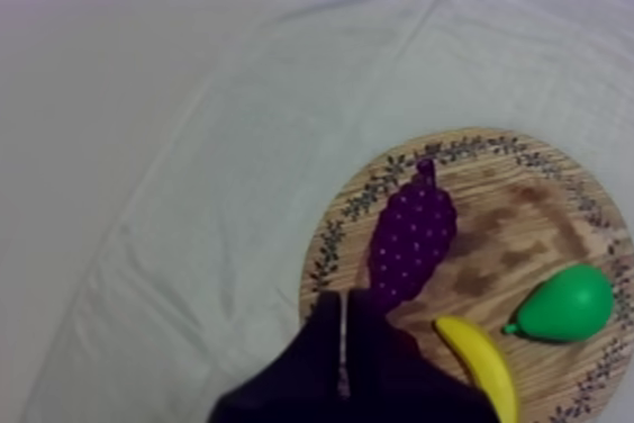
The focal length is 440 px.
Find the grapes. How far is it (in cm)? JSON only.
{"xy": [414, 239], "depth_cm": 35.6}
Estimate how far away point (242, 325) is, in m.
0.430
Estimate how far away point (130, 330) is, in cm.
46.1
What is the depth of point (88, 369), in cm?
46.4
